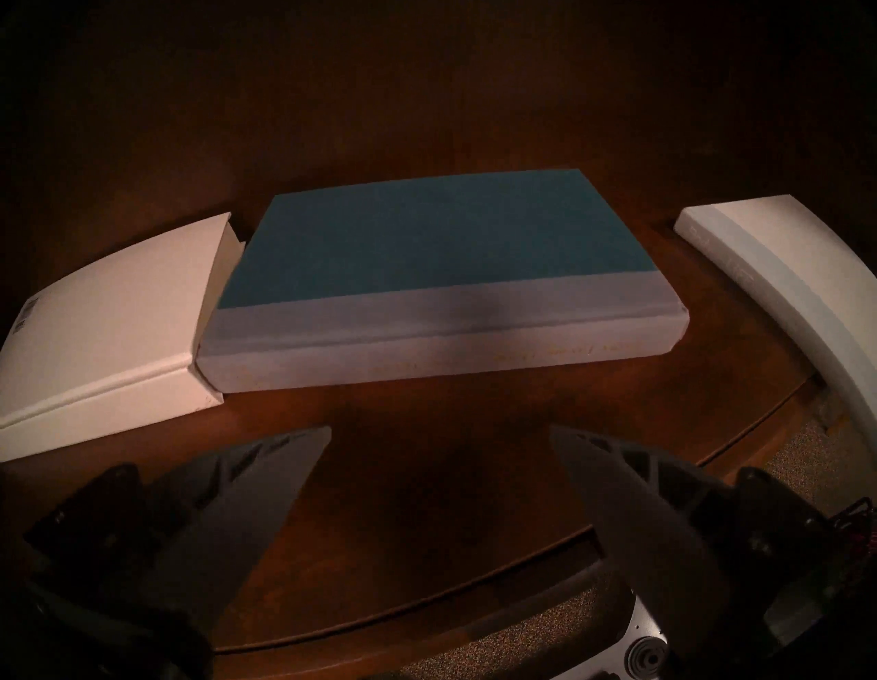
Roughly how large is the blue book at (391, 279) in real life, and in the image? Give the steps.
Actual span ~ 23.7 cm
Edge pixels: (222, 295), (649, 257)
Span in the image = sqrt((649 - 222)**2 + (295 - 257)**2) = 429 px
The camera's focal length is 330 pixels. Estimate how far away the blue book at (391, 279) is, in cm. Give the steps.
Distance from the camera = focal length * actual span / span in the image = 330 * 23.7 / 429 = 18.2 cm
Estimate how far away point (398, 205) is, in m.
0.22
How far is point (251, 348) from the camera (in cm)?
14.8
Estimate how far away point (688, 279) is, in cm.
20.7
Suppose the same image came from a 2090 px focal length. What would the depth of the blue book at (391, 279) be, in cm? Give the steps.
Distance from the camera = focal length * actual span / span in the image = 2090 * 23.7 / 429 = 115.5 cm
